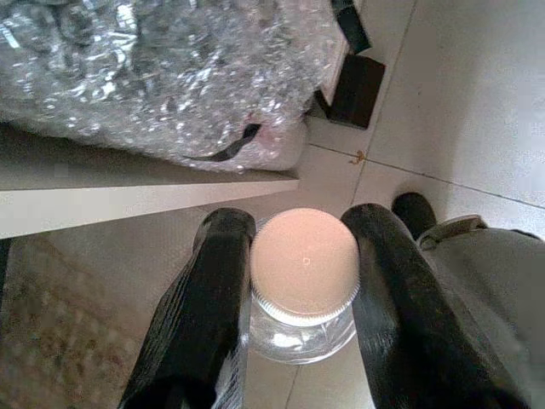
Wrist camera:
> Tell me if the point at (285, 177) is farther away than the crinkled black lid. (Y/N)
No crinkled black lid in this image.
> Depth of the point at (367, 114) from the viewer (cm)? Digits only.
58.4
